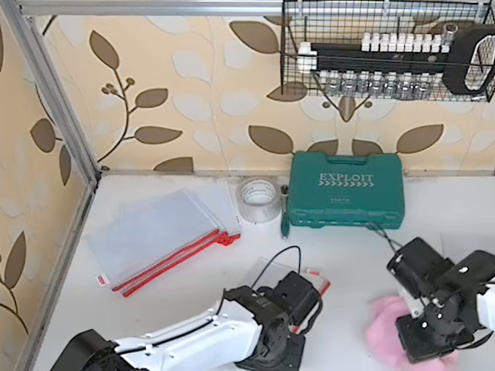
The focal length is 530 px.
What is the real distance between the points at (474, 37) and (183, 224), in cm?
69.2
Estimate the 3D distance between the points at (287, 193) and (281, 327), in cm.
53.9
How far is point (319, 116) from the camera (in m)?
1.14
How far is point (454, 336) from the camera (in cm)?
72.7
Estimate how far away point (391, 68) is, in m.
0.86
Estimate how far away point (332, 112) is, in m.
1.13
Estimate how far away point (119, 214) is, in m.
1.16
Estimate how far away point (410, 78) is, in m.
0.88
